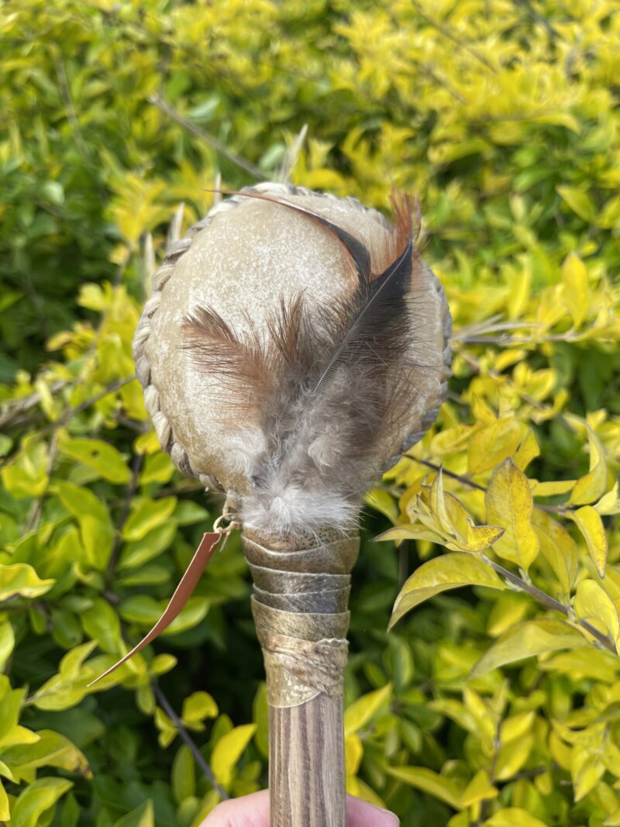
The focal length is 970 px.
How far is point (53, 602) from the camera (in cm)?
40.5
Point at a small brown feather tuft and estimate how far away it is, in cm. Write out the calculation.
Position in the image: (319, 383)
Edge pixels: (264, 527), (394, 192)
Span in the image = √((394 − 264)² + (527 − 192)²) = 359 px
Physical span ≈ 11.4 cm
Depth = focal length × physical span ÷ span in the image = 970 × 11.4 ÷ 359 = 30.8 cm
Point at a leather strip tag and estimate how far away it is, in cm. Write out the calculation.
Position in the image: (175, 597)
Edge pixels: (91, 686), (222, 532)
Span in the image = √((222 − 91)² + (686 − 532)²) = 202 px
Physical span ≈ 6.9 cm
Depth = focal length × physical span ÷ span in the image = 970 × 6.9 ÷ 202 = 33.1 cm
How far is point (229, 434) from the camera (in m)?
0.31
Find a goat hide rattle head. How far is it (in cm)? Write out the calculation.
Position in the image: (293, 353)
Edge pixels: (265, 528), (320, 194)
Span in the image = √((320 − 265)² + (528 − 194)²) = 338 px
Physical span ≈ 10.9 cm
Depth = focal length × physical span ÷ span in the image = 970 × 10.9 ÷ 338 = 31.3 cm
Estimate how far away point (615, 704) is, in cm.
39.0
